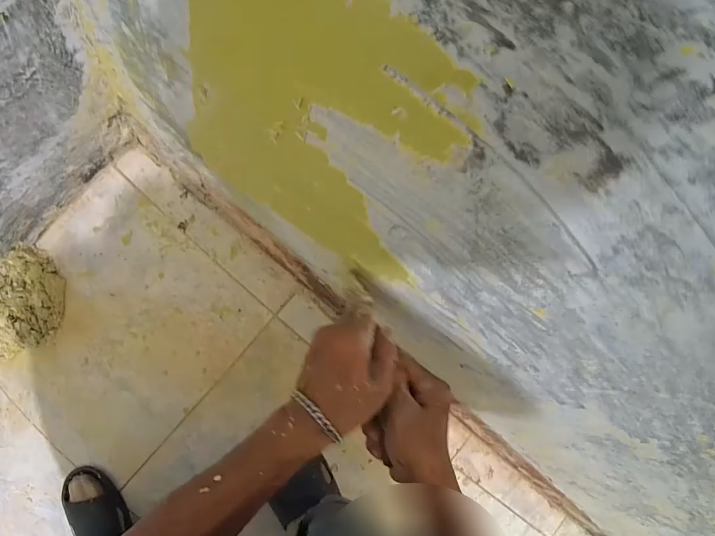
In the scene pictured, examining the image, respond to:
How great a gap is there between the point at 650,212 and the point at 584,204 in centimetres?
3.0

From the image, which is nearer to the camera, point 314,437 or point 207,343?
point 314,437

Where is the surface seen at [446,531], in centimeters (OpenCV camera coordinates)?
(9.1, 23.8, 30.5)

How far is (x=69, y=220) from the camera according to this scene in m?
0.498

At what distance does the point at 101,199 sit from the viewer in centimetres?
51.8

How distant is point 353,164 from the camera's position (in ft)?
0.779

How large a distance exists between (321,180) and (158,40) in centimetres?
16.6

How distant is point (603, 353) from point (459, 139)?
6.12 inches

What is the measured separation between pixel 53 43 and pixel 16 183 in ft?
0.650

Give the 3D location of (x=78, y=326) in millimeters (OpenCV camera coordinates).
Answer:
(-410, 88, 485)

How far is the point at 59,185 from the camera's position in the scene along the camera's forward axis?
17.74 inches

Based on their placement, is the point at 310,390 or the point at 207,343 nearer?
the point at 310,390

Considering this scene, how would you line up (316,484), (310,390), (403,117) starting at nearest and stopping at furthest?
(403,117), (310,390), (316,484)

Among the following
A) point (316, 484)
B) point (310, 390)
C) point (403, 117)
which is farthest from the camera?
point (316, 484)

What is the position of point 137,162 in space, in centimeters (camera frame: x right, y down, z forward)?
(-33.9, -16.9, 54.5)

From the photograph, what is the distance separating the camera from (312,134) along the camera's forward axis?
0.234 metres

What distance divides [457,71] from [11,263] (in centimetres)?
62.2

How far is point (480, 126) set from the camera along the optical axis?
14.9 cm

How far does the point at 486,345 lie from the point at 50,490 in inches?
26.13

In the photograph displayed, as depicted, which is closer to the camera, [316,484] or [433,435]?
[433,435]

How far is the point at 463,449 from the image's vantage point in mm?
644

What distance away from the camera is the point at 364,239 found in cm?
31.7

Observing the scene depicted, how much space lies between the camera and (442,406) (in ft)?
1.086
